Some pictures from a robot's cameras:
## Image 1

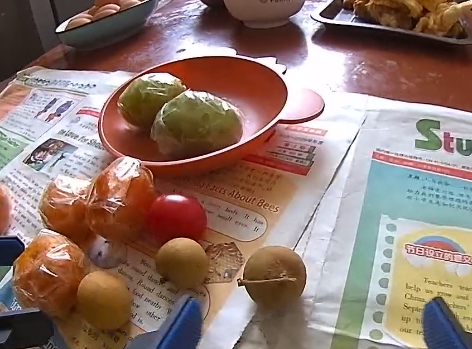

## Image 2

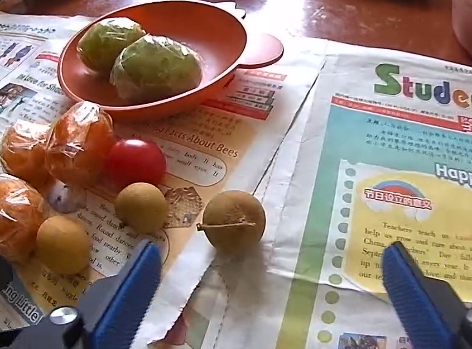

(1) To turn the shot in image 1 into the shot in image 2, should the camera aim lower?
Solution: Yes
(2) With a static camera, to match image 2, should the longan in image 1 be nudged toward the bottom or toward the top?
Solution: Toward the top
